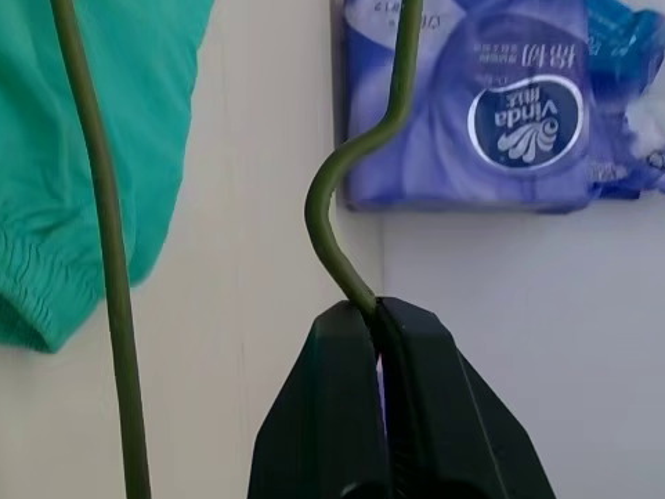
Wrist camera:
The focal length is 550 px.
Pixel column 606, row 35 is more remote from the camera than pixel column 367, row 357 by 19.7 inches.
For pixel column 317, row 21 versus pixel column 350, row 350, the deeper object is pixel column 317, row 21.
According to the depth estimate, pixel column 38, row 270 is 6.8 inches from the camera.
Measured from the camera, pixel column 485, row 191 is 21.7 inches away.
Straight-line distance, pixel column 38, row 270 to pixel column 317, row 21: 17.1 inches.
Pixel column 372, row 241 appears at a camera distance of 26.8 inches.
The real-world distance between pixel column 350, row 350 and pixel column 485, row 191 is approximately 19.9 inches.
